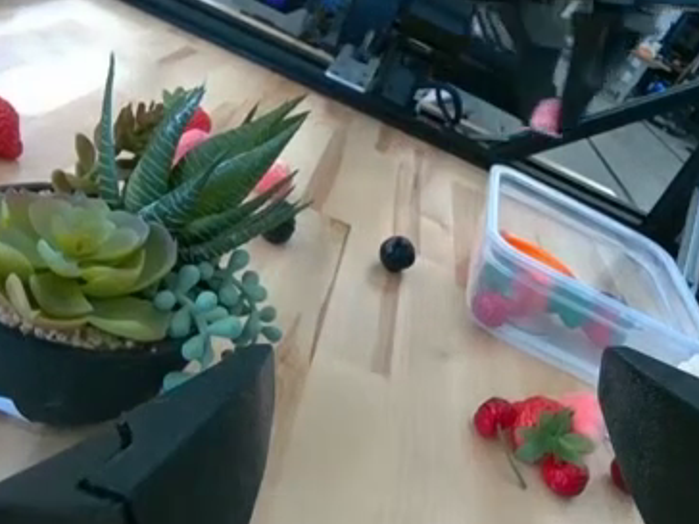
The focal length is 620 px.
(1) Would taping a card over the right half of the image leave the green plant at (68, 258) mostly uncovered?
Solution: yes
(2) If arms enter from the left and right edges of the photo and the nearer arm always does the grasp, should the right arm take the green plant?
Solution: no
